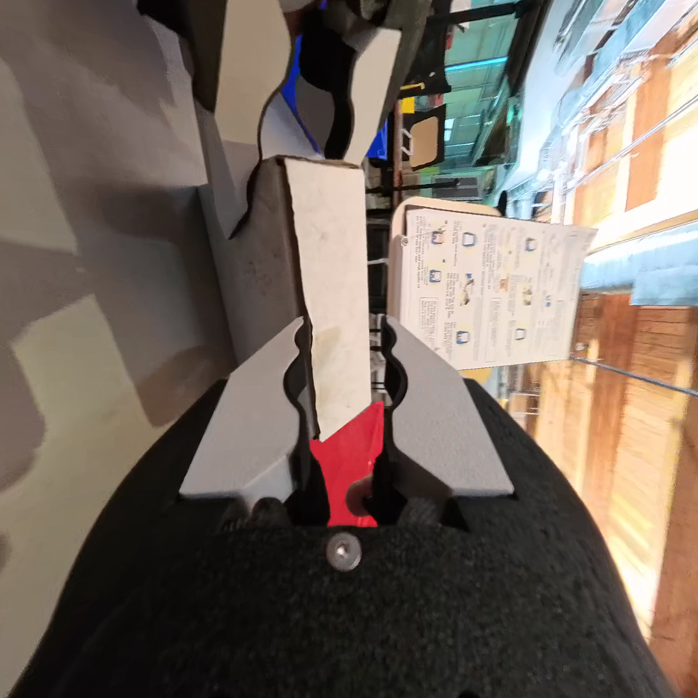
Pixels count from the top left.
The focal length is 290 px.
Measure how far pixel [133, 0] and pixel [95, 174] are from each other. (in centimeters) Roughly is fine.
10 cm.

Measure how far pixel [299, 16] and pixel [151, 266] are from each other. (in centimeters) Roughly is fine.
14 cm.

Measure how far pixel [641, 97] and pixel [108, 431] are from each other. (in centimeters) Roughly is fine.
528 cm.

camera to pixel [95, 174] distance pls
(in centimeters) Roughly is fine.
13 cm.

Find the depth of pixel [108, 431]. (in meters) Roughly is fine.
0.14 m.

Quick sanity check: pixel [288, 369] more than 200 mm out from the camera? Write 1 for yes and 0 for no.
0

